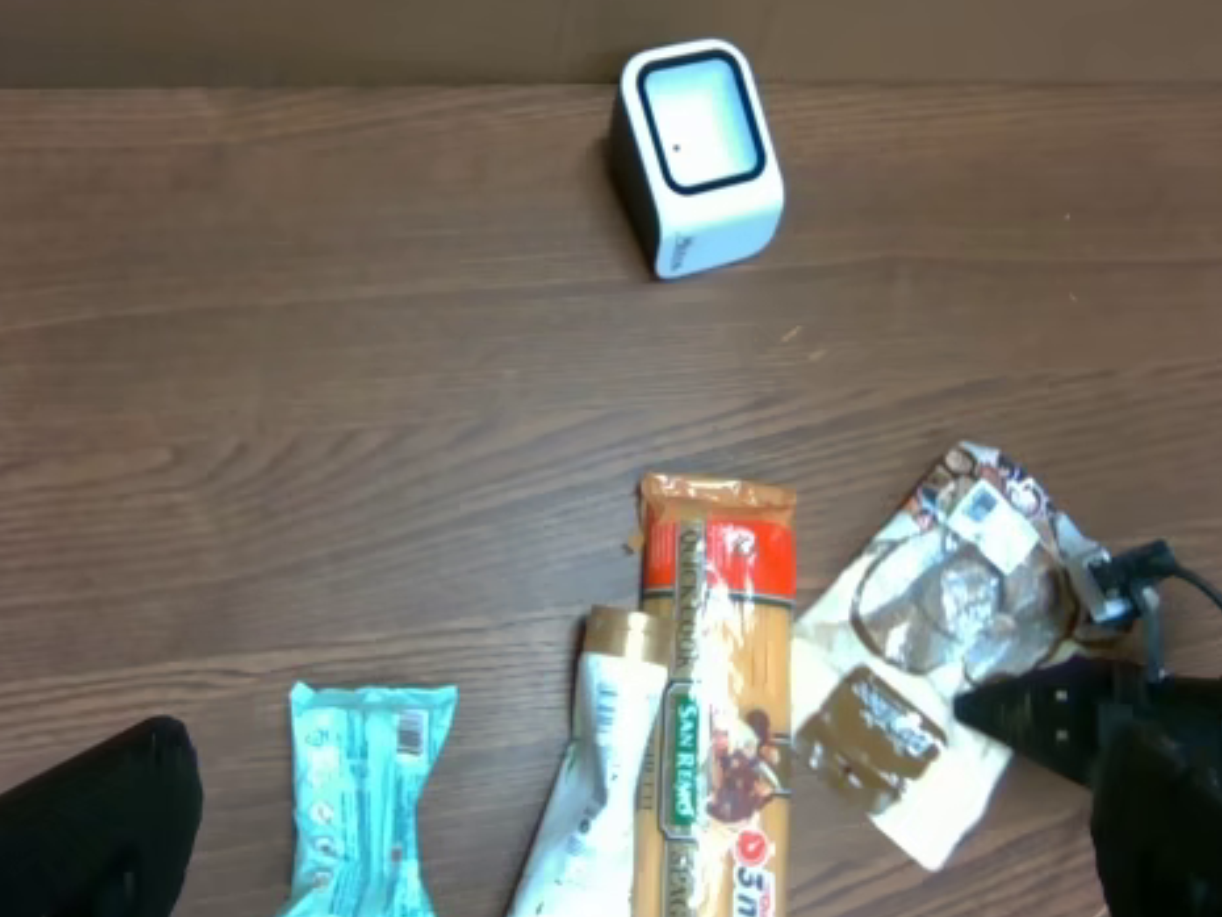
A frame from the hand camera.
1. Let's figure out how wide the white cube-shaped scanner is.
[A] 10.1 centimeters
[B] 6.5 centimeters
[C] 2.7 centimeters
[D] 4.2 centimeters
[A]
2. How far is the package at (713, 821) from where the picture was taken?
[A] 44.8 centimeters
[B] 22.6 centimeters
[A]
